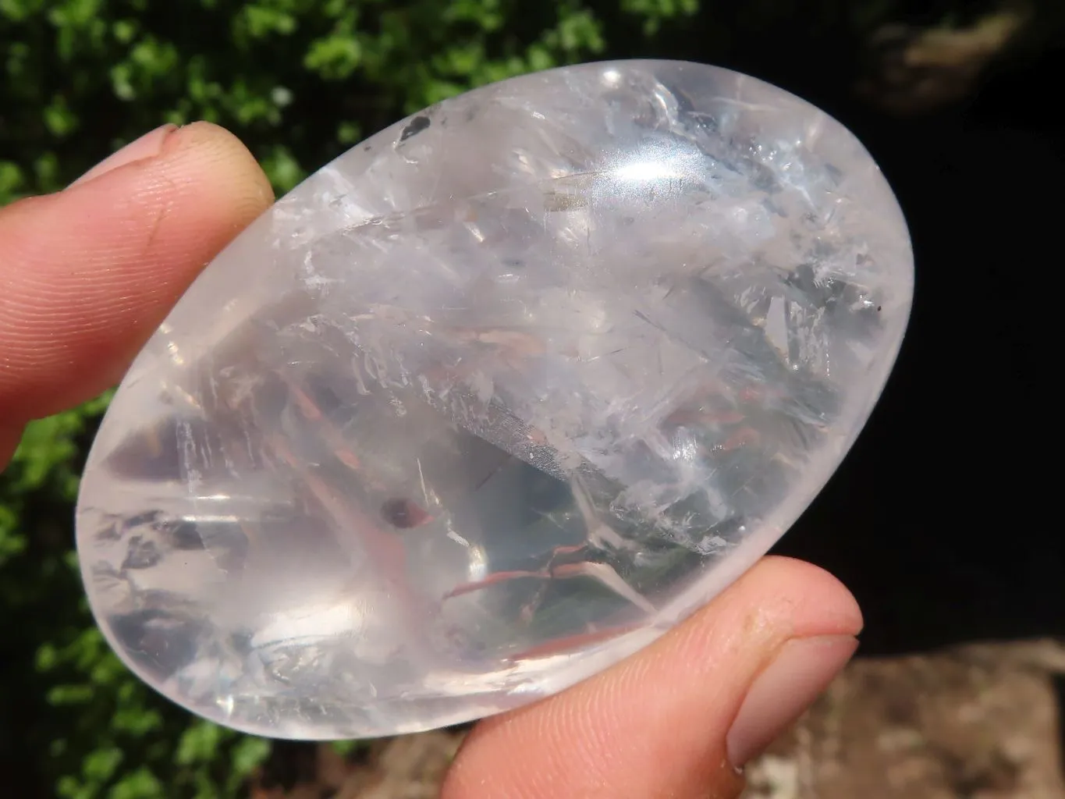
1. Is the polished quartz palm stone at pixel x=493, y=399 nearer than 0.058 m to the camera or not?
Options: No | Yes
No
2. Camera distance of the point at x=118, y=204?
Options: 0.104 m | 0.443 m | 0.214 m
0.104 m
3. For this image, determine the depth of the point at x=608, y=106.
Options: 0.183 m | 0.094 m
0.094 m
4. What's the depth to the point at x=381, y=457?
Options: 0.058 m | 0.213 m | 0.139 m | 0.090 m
0.090 m
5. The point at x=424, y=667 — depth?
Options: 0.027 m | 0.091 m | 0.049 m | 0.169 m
0.091 m
